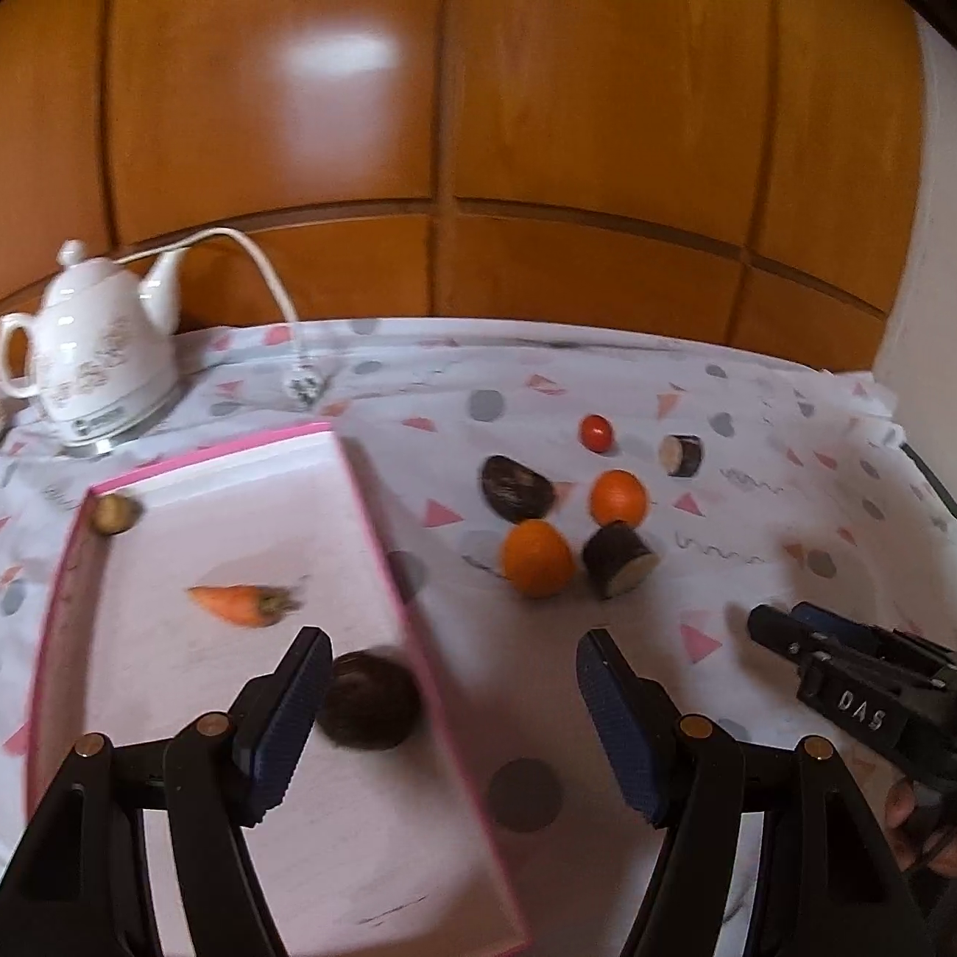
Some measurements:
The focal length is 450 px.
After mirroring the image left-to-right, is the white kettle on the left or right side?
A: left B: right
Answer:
B
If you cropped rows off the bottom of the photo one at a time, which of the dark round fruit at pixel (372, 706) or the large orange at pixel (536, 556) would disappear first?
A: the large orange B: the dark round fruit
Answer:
B
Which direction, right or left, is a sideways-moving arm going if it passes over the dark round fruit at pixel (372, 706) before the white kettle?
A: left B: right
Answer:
A
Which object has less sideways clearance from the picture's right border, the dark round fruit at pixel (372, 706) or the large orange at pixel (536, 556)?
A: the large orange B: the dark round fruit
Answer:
A
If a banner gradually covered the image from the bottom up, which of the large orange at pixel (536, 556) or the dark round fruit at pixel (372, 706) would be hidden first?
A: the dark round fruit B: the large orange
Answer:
A
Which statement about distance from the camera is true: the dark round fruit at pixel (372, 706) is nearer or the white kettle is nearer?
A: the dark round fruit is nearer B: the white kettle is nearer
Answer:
A
